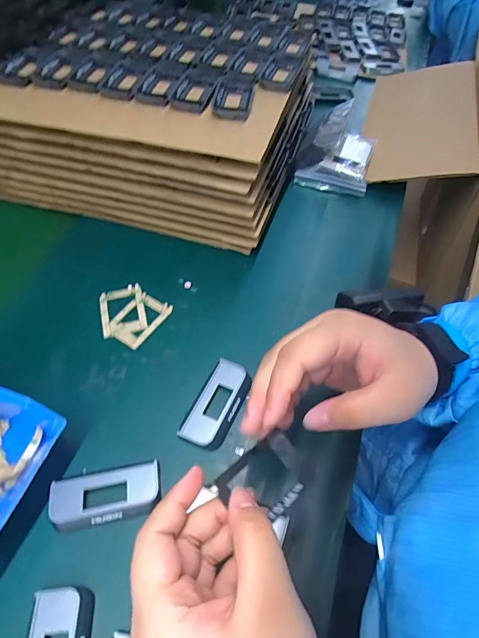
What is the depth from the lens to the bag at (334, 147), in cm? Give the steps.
Opposite edges: (352, 98), (352, 196)
Real span across the view ~ 13.1 cm
Span in the image = 196 - 98 = 98 px
Focal length ~ 400 px
Distance = focal length * real span / span in the image = 400 * 13.1 / 98 = 53.5 cm
